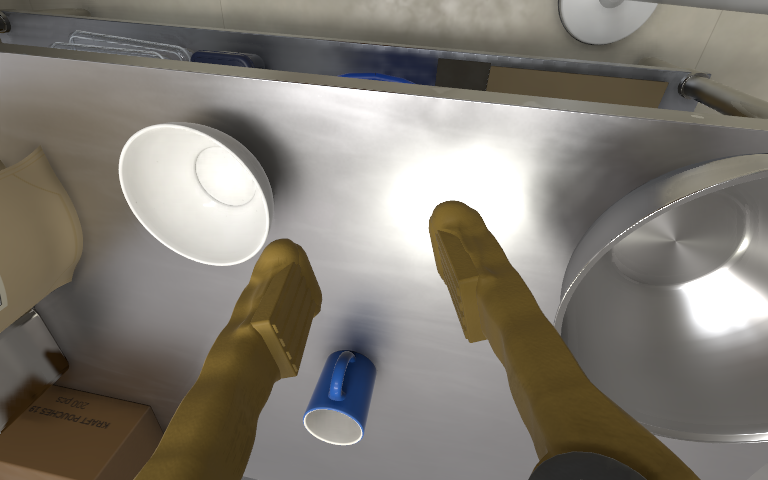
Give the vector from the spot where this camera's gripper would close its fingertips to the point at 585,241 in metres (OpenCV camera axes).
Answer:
(0.161, -0.005, 0.167)

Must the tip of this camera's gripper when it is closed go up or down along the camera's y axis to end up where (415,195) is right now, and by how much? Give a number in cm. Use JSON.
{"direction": "up", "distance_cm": 5.2}

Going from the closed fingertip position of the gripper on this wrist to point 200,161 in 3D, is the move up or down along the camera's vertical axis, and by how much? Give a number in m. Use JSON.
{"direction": "up", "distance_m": 0.090}

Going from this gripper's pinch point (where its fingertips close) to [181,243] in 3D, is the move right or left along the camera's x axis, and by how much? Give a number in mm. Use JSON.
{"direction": "left", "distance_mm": 213}

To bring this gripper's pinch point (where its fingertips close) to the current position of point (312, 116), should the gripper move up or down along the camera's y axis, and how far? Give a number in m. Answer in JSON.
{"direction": "up", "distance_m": 0.125}

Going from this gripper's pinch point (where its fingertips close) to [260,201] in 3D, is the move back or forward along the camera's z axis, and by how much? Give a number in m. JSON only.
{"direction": "forward", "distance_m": 0.280}

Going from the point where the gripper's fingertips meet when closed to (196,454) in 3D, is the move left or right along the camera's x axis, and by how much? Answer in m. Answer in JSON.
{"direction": "left", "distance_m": 0.032}

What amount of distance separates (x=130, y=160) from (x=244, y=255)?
136 millimetres

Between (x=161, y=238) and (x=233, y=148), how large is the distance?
0.145 m

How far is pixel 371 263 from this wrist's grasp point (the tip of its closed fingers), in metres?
0.323

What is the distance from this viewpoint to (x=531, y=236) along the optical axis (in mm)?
400

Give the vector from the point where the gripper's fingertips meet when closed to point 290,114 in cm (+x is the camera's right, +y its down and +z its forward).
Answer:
(-8.7, -12.8, 24.1)

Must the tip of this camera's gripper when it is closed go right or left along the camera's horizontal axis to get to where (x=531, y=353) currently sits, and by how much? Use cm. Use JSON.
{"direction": "right", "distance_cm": 3.2}

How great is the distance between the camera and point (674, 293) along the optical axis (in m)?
0.398

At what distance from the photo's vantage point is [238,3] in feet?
3.377

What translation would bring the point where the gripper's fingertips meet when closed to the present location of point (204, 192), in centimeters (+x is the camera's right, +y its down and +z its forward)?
(-19.5, -5.9, 29.6)

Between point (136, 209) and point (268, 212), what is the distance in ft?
0.475

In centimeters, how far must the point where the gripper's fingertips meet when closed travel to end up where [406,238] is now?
29.6

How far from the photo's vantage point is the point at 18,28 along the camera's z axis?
0.914 m

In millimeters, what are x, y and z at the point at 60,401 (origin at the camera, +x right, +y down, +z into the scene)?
(-612, 306, 736)
